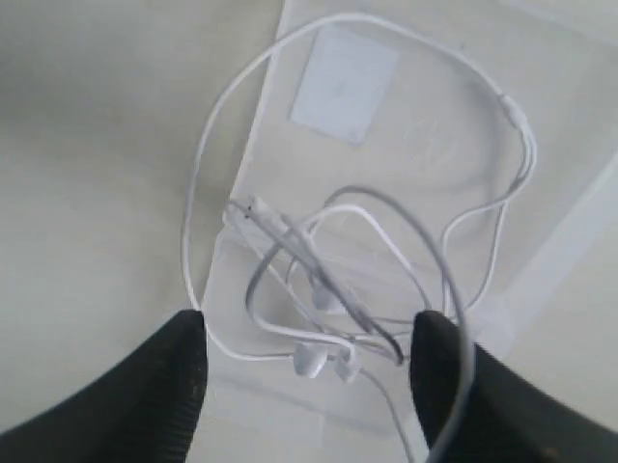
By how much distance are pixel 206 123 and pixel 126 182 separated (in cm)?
4.1

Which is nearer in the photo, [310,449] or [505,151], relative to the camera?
[505,151]

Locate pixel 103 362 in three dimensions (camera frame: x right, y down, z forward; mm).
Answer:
(-96, 71, 227)

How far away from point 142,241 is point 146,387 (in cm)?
11.4

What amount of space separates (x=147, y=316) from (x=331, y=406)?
94 millimetres

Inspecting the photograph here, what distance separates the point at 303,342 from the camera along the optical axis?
0.200 metres

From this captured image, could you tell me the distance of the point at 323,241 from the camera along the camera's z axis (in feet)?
0.574

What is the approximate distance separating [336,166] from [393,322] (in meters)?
0.069

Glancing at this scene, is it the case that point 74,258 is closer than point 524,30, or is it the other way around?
point 524,30

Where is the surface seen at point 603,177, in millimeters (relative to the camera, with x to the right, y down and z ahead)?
(92, -11, 149)

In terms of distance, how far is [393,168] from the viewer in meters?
0.157

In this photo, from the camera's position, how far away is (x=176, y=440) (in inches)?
3.82

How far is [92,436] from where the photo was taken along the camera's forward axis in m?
0.066

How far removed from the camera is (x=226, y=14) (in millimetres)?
140

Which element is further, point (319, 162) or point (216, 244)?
point (216, 244)

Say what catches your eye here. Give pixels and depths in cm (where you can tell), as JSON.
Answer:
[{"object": "cable", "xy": [192, 193]}, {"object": "case", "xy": [454, 116], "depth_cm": 14.6}]

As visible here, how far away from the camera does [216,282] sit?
19.3 cm

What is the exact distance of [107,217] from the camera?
7.26 inches
